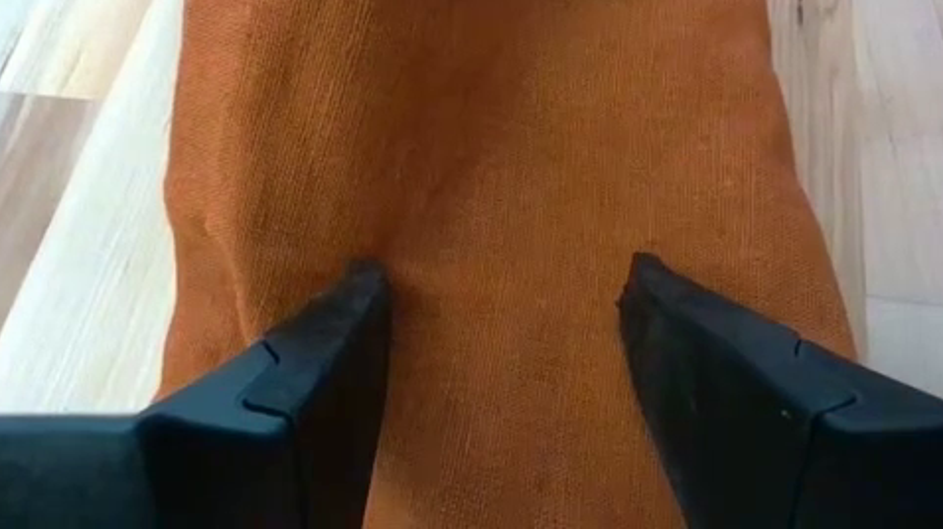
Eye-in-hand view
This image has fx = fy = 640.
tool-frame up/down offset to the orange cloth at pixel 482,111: 3 cm up
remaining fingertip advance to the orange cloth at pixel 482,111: 2 cm
